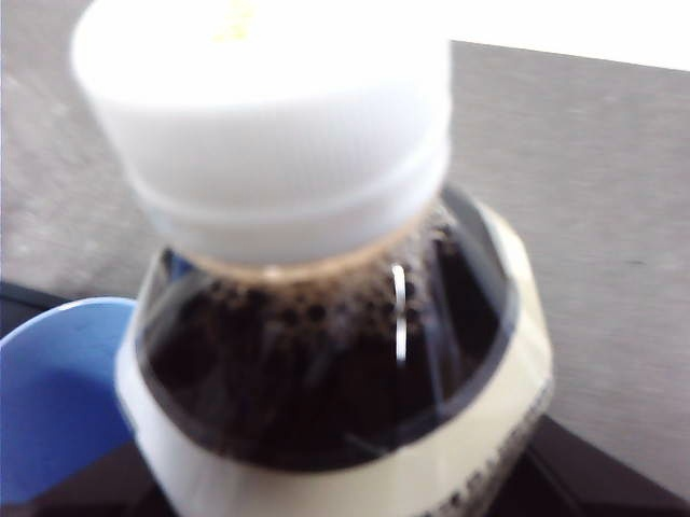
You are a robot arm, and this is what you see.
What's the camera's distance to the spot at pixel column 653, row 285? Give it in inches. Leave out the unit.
13.7
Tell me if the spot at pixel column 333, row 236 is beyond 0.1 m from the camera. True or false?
true
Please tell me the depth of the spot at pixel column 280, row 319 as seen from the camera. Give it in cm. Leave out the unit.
15.7
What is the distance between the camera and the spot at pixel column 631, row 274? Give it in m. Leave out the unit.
0.354
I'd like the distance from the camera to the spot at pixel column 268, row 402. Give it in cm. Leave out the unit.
12.2
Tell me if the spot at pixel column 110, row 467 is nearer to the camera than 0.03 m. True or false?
false
